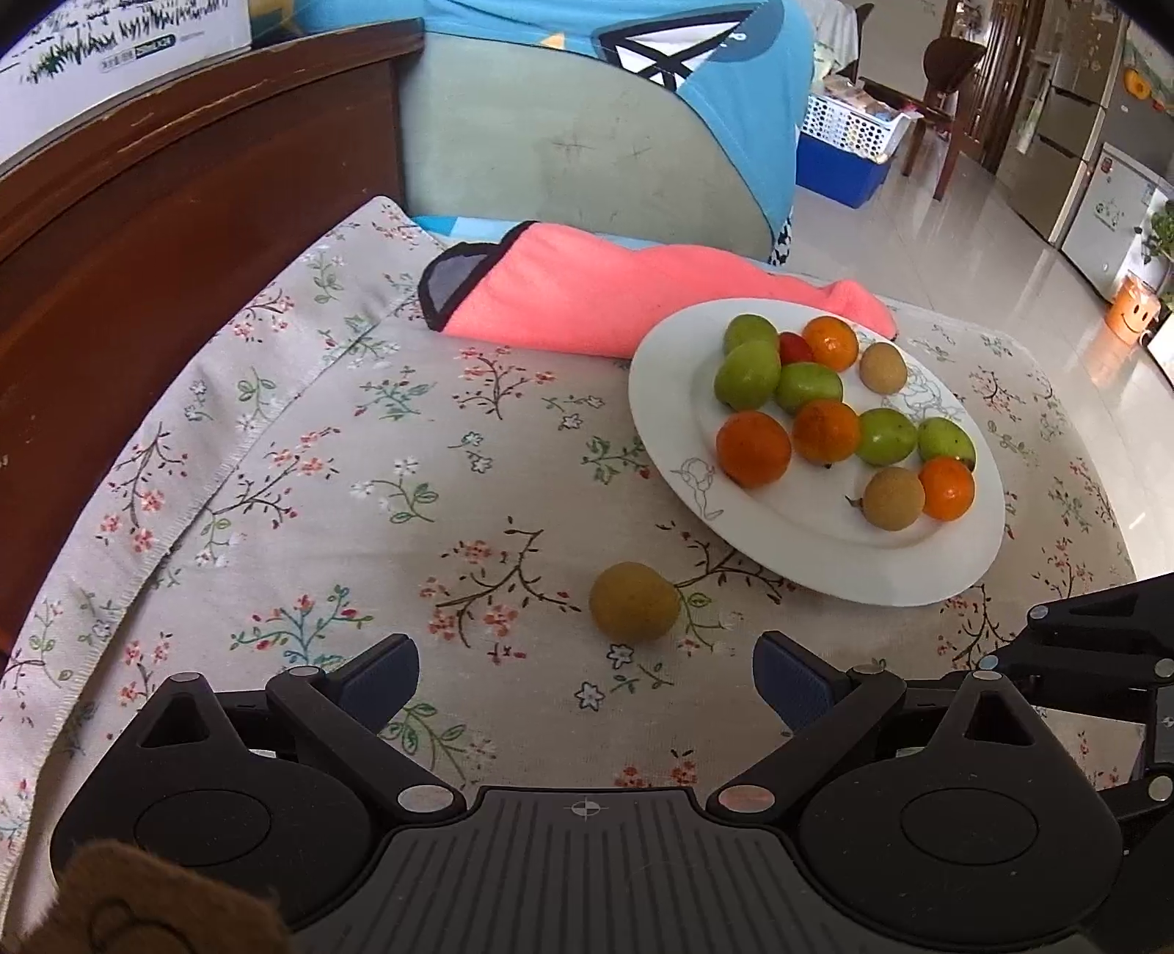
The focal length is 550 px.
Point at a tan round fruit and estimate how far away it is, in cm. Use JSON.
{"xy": [635, 600], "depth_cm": 17.5}
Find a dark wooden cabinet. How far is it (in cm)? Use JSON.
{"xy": [169, 206], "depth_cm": 17.5}
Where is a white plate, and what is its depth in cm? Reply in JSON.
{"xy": [808, 544], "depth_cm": 20.3}
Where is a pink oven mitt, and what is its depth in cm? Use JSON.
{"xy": [610, 294], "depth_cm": 28.5}
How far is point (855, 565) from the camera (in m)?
0.20
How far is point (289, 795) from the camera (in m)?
0.06
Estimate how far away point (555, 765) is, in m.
0.16
